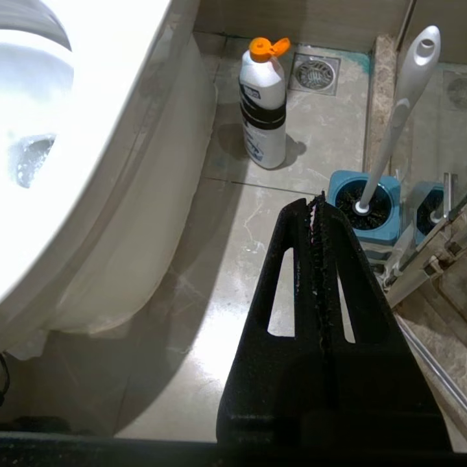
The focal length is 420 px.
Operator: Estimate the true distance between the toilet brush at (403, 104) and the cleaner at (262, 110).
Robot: Just about 28.7 cm.
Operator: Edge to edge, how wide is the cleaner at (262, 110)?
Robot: Close to 6.9 cm.
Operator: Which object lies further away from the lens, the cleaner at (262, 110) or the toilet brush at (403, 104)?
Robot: The cleaner is the farther one.
